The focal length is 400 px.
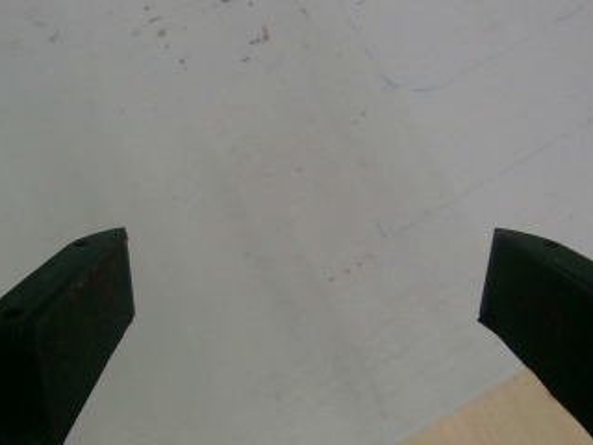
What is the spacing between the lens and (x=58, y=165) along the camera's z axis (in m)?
0.243

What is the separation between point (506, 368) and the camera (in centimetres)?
28.0

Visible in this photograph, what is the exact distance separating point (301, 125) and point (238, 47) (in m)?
0.066

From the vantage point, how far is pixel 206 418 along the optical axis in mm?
250

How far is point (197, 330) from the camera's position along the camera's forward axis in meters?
0.252

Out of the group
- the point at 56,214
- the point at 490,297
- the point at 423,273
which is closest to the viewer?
the point at 490,297

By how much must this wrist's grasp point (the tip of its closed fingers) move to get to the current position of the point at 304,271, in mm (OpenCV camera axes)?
(4, 23, 150)

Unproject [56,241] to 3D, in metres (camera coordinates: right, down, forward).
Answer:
(-0.151, 0.012, 0.242)

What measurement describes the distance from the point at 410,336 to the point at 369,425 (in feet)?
0.208

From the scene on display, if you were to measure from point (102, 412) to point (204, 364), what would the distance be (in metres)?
0.070

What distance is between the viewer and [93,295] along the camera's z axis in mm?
75

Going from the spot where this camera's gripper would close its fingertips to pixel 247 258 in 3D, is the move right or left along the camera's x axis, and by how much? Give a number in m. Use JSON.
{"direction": "left", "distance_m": 0.033}

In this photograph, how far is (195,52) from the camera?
0.258 metres

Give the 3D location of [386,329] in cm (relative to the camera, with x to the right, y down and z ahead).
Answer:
(5.8, 7.0, 26.9)

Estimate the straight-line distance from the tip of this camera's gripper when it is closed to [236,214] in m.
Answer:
0.151

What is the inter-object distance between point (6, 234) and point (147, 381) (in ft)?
0.418

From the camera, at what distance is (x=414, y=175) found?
0.904 feet

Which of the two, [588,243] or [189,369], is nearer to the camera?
[189,369]

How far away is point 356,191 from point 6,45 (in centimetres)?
24.4

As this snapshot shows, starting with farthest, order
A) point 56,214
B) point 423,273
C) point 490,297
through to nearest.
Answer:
point 423,273, point 56,214, point 490,297

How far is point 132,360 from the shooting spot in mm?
246

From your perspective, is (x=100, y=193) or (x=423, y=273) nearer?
(x=100, y=193)

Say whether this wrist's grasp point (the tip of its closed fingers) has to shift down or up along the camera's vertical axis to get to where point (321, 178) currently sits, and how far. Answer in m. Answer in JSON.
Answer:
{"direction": "up", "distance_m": 0.037}

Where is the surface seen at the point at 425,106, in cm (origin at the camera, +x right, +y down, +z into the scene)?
(8.6, -7.8, 27.8)

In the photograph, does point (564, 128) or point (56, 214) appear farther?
point (564, 128)

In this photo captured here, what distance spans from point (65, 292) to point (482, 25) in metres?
0.315

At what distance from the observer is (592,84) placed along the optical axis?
296mm
